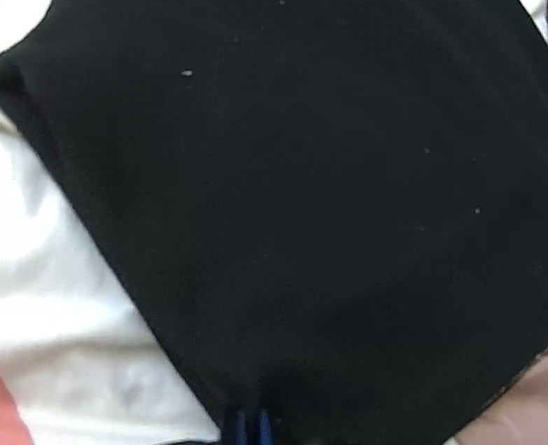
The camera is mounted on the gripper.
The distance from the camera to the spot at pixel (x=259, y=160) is 0.198 m.
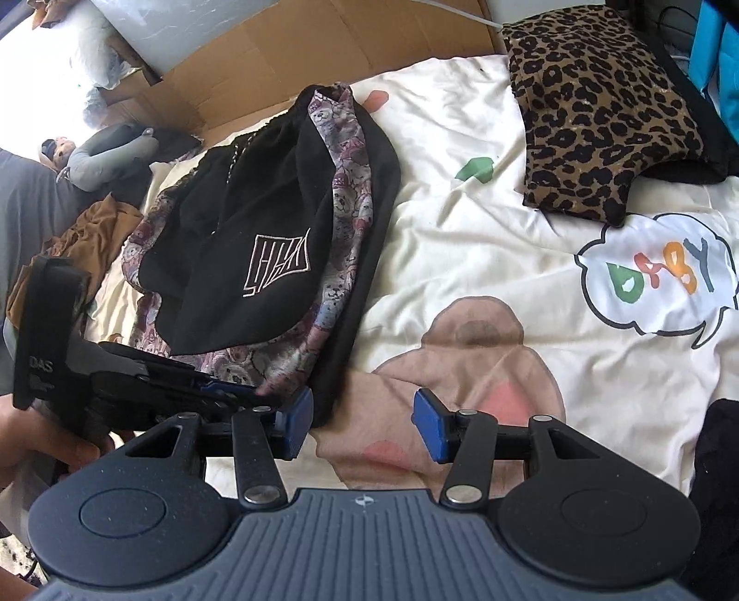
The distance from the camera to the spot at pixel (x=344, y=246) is 0.320 m.
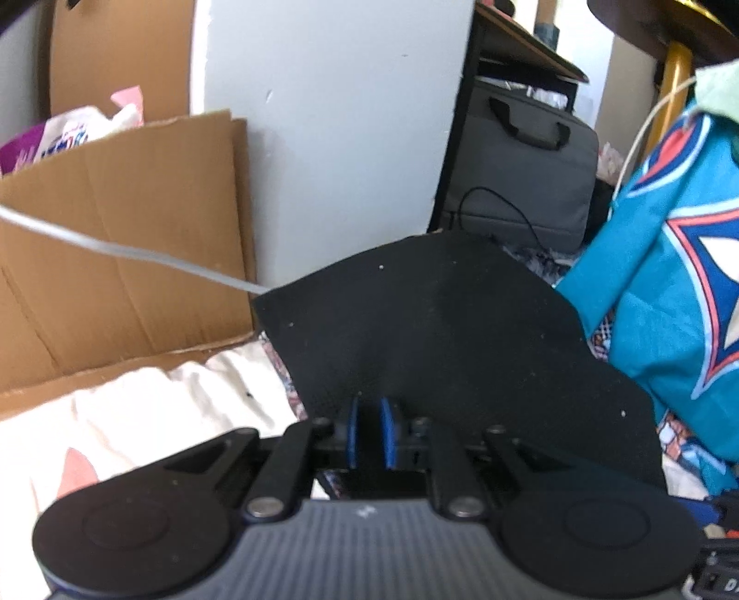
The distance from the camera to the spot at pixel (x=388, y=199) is 0.304 m.
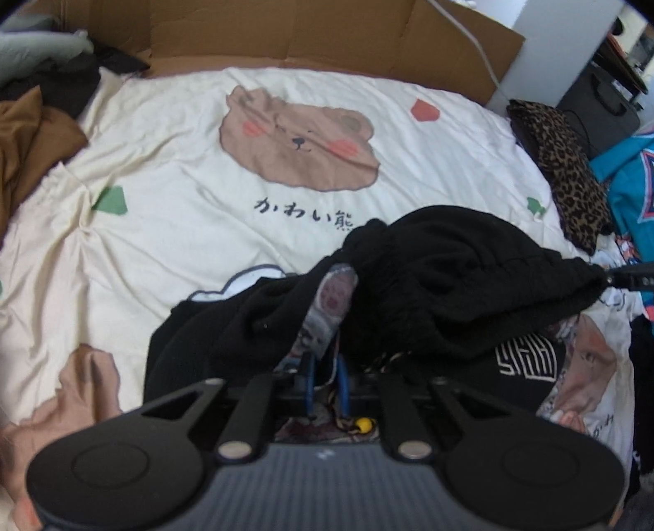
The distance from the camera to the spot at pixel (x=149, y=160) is 0.285 m.
